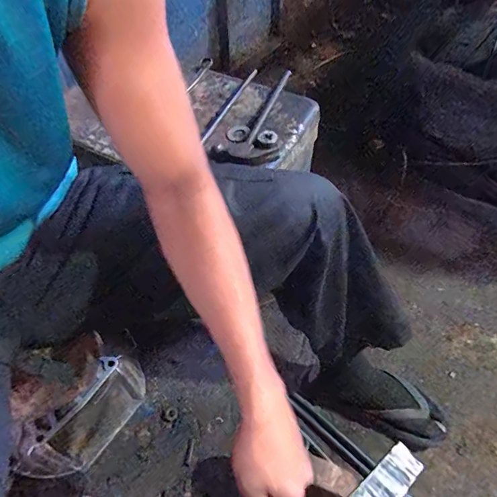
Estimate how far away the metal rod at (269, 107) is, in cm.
75.3
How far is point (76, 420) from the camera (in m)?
0.687
